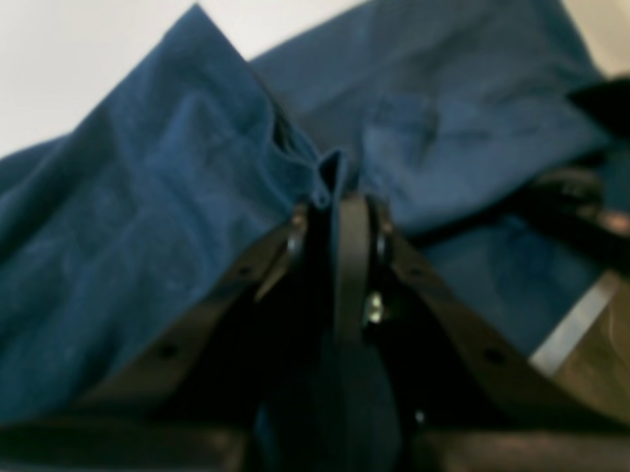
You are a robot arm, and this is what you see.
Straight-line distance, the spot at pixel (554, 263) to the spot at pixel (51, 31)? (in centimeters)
24.3cm

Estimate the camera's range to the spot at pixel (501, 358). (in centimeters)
6.1cm

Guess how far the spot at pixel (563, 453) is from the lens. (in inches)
1.5in

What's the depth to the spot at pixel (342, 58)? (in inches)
7.0in

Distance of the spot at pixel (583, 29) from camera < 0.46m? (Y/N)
Y

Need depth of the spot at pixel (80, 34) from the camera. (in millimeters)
150mm

